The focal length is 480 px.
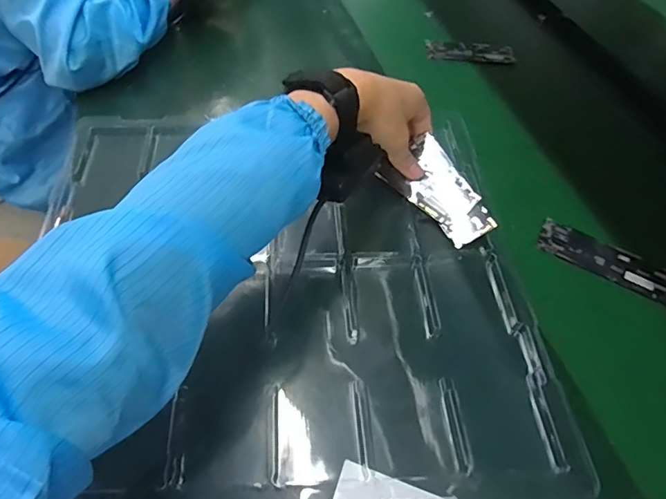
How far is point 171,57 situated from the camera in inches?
26.19

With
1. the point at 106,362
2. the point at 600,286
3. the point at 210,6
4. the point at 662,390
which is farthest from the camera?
the point at 210,6

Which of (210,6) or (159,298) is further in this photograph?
(210,6)

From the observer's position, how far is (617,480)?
34.2 centimetres

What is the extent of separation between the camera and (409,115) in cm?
44.0

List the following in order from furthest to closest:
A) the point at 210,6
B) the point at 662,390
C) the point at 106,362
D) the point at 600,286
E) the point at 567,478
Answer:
1. the point at 210,6
2. the point at 600,286
3. the point at 662,390
4. the point at 567,478
5. the point at 106,362

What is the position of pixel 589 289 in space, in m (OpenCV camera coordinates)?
(0.238, 0.037, 0.458)

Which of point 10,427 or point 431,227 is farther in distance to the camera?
point 431,227

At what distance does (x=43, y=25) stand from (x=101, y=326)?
48.9cm

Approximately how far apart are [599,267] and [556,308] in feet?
0.214

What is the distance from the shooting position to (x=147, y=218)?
0.254 metres

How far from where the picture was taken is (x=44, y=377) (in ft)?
0.643

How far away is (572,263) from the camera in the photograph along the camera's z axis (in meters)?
0.471

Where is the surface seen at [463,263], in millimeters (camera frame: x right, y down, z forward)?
(121, 13, 452)

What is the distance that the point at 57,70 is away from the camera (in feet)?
1.807

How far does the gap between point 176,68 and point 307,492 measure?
1.876 feet

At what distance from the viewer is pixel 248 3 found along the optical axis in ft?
2.493

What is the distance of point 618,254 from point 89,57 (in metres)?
0.618

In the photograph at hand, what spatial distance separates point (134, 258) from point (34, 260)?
1.97 inches

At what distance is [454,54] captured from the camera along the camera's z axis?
0.674 meters

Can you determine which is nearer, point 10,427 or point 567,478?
point 10,427

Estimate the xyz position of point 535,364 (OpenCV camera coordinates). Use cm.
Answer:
(15.9, 9.1, 38.6)

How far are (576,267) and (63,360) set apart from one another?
1.447ft
